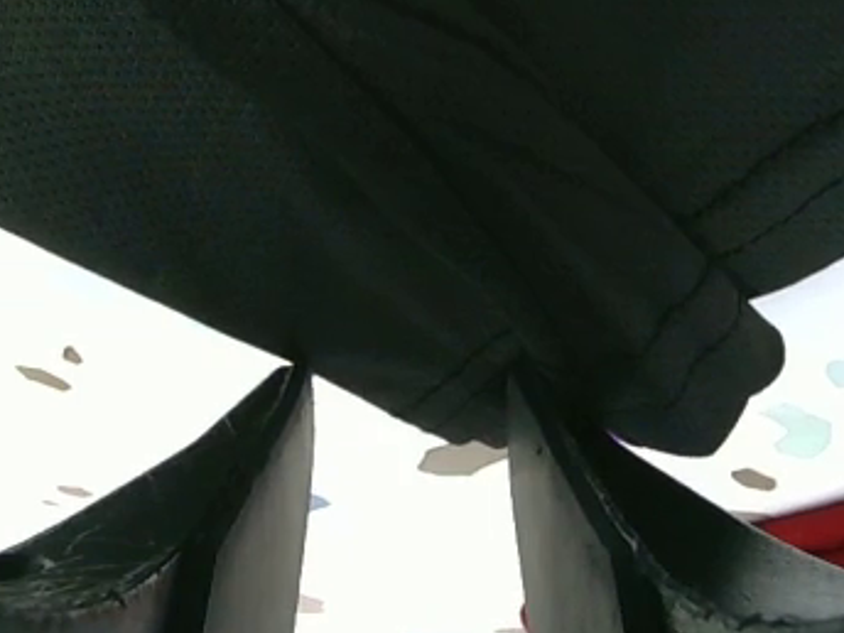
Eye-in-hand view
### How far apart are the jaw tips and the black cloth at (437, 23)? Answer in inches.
2.6 inches

